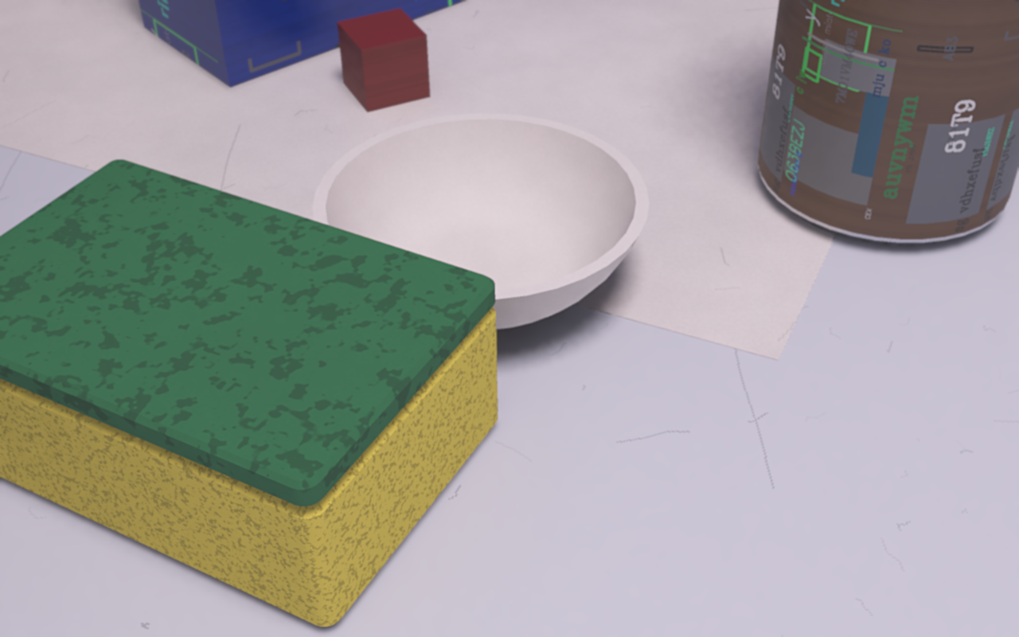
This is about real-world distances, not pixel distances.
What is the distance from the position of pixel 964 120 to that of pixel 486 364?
0.423 ft

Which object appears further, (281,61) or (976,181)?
(281,61)

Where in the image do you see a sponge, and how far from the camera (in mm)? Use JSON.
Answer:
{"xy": [238, 381], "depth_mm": 220}

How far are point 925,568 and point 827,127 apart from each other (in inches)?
4.48

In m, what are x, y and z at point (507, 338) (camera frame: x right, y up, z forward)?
(0.000, -0.005, 0.289)

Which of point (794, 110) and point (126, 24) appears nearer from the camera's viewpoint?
point (794, 110)

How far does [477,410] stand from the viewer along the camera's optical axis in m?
0.25

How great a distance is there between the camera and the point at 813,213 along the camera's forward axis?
1.036 ft

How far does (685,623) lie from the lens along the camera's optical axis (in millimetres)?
226

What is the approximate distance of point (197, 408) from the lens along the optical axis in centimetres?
21.5

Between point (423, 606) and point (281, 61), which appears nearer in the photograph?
point (423, 606)

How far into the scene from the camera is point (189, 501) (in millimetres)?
221

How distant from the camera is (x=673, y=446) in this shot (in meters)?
0.26

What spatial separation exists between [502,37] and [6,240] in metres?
0.20

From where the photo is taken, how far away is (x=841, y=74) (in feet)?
0.95

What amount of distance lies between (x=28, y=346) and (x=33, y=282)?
0.02 m

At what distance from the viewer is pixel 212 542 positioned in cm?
22.5

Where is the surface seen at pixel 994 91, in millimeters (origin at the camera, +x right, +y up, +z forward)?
(111, 52, 286)
